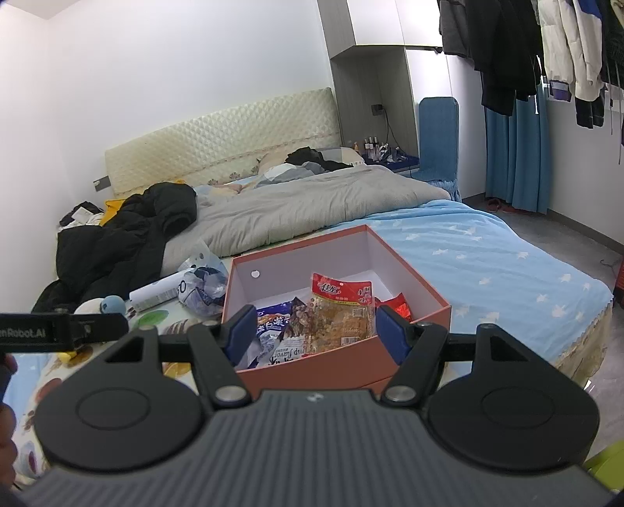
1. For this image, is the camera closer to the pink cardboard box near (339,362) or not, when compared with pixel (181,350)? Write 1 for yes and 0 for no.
0
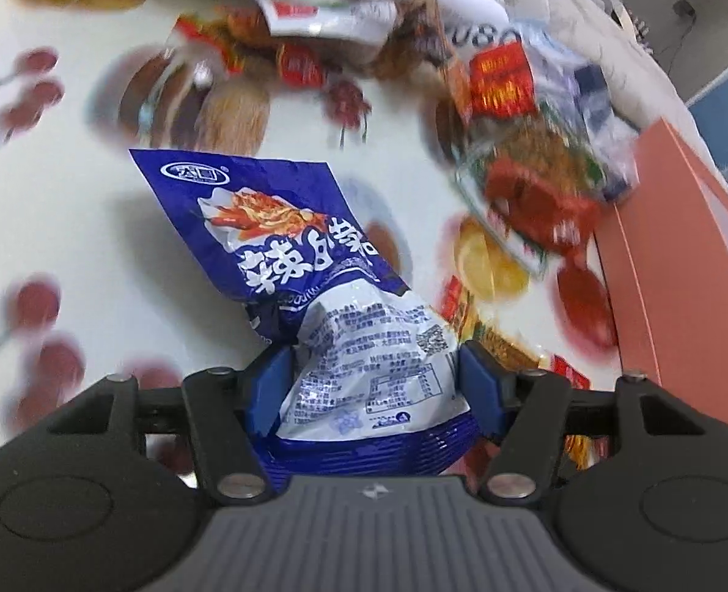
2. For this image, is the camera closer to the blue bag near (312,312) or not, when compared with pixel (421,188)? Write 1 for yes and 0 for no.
1
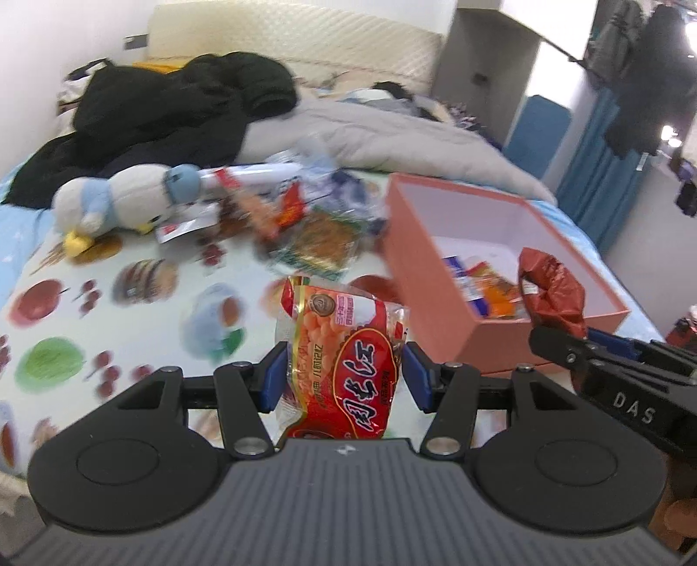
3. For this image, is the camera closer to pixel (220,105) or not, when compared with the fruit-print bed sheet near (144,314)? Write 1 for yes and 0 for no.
0
